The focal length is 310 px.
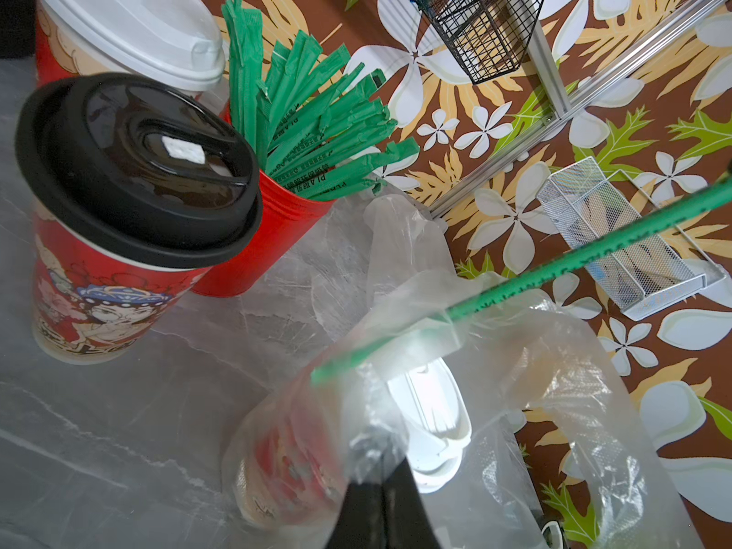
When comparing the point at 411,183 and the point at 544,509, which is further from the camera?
the point at 411,183

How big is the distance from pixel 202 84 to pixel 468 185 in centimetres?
77.8

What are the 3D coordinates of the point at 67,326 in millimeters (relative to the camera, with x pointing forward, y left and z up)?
(179, 165, -27)

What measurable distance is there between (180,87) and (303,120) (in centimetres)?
9.8

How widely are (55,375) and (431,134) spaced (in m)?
0.710

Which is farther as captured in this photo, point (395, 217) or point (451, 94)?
point (451, 94)

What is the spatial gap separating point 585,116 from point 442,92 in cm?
36.2

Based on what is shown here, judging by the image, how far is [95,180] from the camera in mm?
109

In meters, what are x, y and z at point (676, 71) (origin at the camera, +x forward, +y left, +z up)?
(0.584, -0.621, 0.379)

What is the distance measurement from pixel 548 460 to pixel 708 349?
1.101 ft

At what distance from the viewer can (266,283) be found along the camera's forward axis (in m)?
0.364

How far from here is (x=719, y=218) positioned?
0.501 m

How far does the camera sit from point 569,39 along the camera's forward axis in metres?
0.580

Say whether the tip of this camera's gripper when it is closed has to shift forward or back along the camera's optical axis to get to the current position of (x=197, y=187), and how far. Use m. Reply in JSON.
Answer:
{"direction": "forward", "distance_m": 0.036}

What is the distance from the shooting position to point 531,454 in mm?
648

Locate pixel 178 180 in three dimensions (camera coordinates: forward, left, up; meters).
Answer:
(0.127, 0.075, 0.036)

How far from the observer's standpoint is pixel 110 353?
0.220m

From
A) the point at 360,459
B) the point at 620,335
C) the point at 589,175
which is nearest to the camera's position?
the point at 360,459

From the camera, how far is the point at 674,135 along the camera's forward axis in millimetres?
566

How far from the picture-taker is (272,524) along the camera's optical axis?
23.4 centimetres

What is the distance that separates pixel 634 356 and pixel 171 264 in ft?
2.387

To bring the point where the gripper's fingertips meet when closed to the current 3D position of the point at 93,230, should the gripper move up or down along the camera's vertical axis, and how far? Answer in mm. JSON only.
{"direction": "up", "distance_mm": 64}

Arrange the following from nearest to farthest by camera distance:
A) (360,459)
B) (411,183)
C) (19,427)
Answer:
(360,459)
(19,427)
(411,183)

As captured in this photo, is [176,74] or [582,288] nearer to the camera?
[176,74]

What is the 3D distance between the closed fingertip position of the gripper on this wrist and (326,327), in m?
0.308

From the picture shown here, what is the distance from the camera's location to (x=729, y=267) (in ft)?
1.585

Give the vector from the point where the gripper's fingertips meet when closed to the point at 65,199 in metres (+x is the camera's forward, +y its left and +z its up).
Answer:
(0.011, 0.104, 0.073)
